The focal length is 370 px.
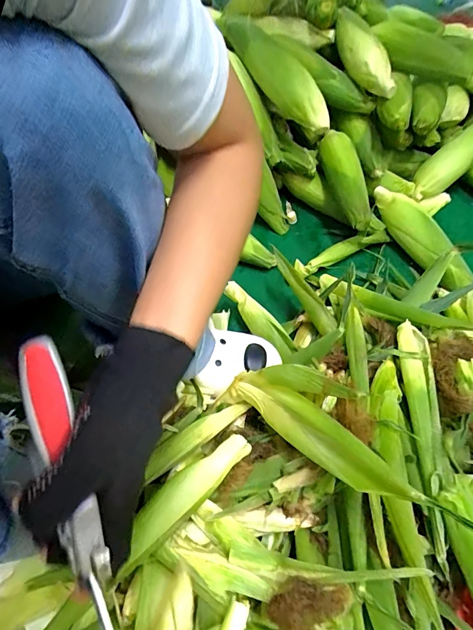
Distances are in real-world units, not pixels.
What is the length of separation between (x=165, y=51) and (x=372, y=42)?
0.528 meters

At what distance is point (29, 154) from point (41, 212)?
3.6cm

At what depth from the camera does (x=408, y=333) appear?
1.532 feet

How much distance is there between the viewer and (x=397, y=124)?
1.972ft

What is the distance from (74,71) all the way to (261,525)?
0.416 metres

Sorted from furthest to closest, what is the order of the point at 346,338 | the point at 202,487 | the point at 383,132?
the point at 383,132 → the point at 346,338 → the point at 202,487

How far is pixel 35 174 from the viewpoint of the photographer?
192 mm

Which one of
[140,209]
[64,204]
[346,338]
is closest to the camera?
[64,204]

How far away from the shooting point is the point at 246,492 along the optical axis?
1.306 ft

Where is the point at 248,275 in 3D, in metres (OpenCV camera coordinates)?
(0.022, -0.071, 0.678)

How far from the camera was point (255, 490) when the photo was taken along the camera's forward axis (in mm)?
397

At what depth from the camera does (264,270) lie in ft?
2.159

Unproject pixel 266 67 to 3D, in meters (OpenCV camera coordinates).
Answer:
(0.049, -0.403, 0.604)

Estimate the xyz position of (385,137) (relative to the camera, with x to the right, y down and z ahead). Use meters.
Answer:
(0.271, -0.323, 0.675)

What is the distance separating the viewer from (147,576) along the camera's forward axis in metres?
0.367

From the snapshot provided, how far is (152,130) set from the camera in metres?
0.246

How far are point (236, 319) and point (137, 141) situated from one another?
0.416 meters

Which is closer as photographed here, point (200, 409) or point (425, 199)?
point (200, 409)

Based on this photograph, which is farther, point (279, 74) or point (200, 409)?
point (279, 74)

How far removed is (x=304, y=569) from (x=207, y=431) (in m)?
0.154

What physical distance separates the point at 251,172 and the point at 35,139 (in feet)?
0.515

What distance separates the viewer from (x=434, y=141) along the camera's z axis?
0.672m

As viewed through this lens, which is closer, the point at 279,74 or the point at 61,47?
the point at 61,47
